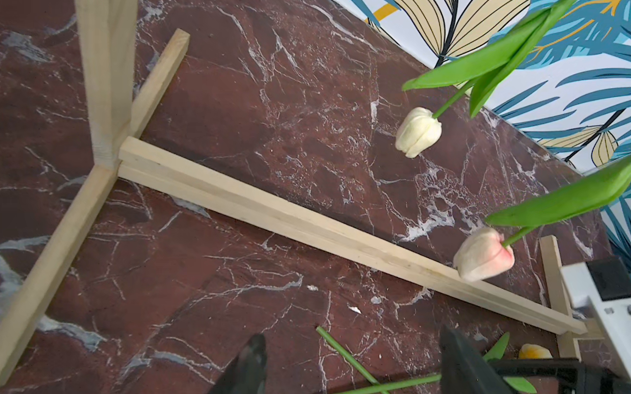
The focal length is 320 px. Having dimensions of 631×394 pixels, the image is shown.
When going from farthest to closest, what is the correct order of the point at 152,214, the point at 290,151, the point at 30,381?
the point at 290,151 → the point at 152,214 → the point at 30,381

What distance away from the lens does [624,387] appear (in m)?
0.204

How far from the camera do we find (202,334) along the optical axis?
27.0 cm

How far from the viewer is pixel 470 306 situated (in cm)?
40.5

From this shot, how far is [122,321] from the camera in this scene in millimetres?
252

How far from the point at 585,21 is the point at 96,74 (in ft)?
2.144

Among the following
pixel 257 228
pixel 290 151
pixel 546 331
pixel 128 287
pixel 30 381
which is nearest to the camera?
pixel 30 381

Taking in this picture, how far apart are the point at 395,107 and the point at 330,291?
0.273 meters

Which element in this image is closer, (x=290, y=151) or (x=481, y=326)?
(x=290, y=151)

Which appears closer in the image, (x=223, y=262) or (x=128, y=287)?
(x=128, y=287)

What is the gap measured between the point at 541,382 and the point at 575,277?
0.240 metres

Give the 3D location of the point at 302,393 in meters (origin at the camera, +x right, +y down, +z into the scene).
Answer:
(-0.007, 0.150, 0.288)

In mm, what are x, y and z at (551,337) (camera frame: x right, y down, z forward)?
(348, 192, 456)

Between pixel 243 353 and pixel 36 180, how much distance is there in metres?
0.246

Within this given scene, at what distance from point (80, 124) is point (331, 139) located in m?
0.234

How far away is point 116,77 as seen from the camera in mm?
171

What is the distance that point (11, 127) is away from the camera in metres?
0.258

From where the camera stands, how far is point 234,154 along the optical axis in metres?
0.328

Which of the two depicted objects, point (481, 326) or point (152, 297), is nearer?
point (152, 297)

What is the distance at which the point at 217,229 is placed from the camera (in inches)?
11.75

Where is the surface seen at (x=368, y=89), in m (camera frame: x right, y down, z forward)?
(0.078, -0.146, 0.450)

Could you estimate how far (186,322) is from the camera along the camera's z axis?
0.268 metres

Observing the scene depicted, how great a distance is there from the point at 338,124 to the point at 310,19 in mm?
161
